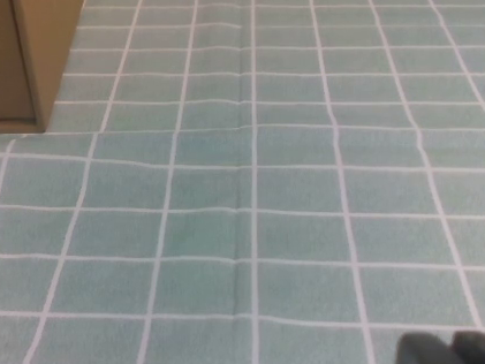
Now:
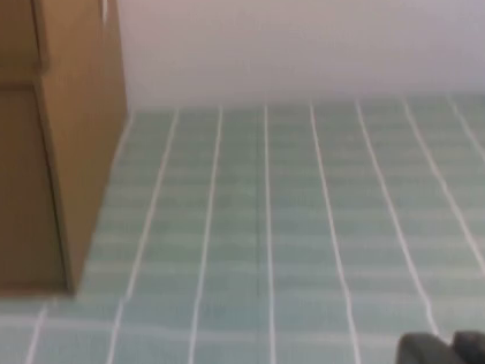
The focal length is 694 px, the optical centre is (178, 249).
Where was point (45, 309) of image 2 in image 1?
[13, 141]
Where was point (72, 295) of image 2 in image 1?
[42, 131]
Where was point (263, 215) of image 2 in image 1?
[248, 50]
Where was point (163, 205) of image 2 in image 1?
[140, 40]
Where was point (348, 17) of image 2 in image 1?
out of view
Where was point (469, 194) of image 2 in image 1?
[468, 28]
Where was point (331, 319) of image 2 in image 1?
[316, 150]
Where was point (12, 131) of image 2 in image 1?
out of view
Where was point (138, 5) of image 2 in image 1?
out of view
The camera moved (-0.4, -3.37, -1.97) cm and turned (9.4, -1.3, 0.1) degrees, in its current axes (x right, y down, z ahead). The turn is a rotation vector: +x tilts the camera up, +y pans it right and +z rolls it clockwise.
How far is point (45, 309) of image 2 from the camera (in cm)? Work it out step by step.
In image 1: (13, 141)
Lens distortion: small
Corrected for the turn = (13, 141) rotated by (-9.4, 1.3, -0.1) degrees = (31, 256)
Parallax in y = 256 - 309 = -53 px
Pixels from centre = 256 - 249 = 7 px
Depth = (focal length * move down - pixels from centre * move ahead) / parallax = (694 * (-3.37) - 7 * (-1.97)) / (-53) = (-2338.78 - (-13.79)) / (-53) = -2324.99 / (-53) = 43.9 cm
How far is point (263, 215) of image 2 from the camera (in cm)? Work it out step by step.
In image 1: (248, 50)
Lens distortion: small
Corrected for the turn = (248, 50) rotated by (-9.4, 1.3, -0.1) degrees = (261, 168)
Parallax in y = 168 - 215 = -47 px
Pixels from centre = 168 - 249 = -81 px
Depth = (focal length * move down - pixels from centre * move ahead) / parallax = (694 * (-3.37) - (-81) * (-1.97)) / (-47) = (-2338.78 - 159.57) / (-47) = -2498.35 / (-47) = 53.2 cm
